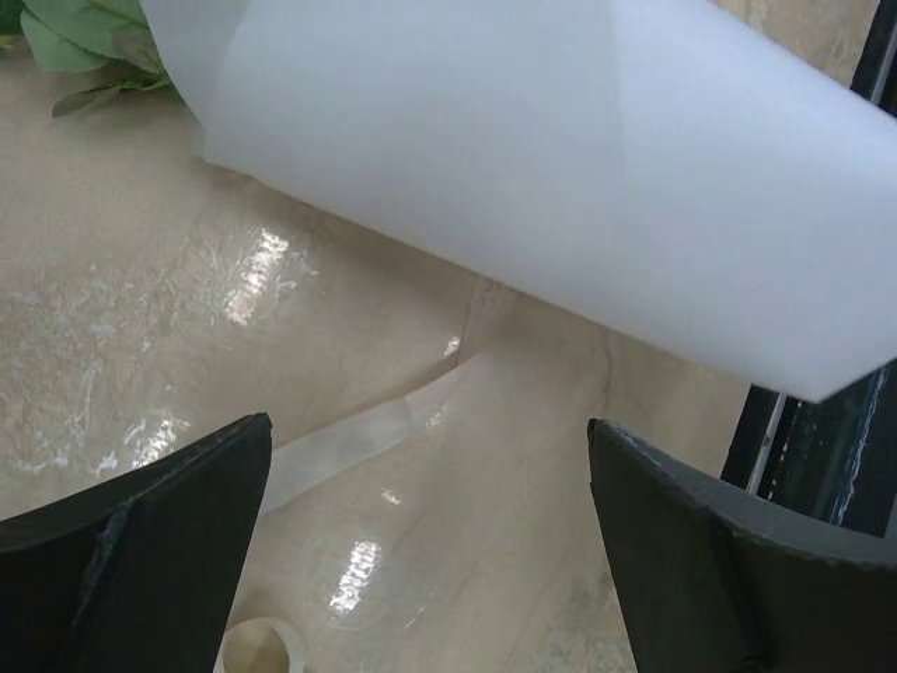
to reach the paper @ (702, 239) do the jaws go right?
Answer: yes
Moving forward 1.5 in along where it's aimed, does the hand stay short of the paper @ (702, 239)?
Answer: yes
